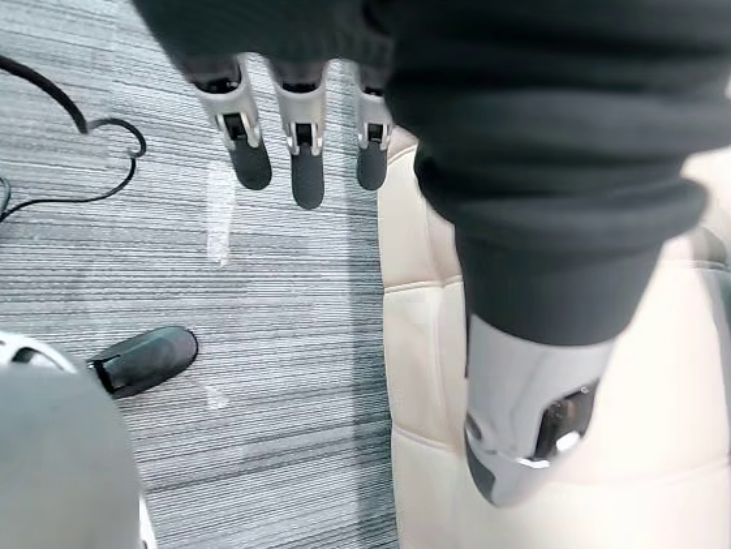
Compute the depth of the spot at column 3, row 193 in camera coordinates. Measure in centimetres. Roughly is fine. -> 52 cm.
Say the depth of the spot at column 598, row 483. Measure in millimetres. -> Approximately 329 mm.
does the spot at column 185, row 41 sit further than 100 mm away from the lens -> no
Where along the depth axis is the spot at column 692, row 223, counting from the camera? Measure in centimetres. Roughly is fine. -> Depth: 6 cm.
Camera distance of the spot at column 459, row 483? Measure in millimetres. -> The spot at column 459, row 483 sits about 432 mm away.
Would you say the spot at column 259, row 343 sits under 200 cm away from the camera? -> yes
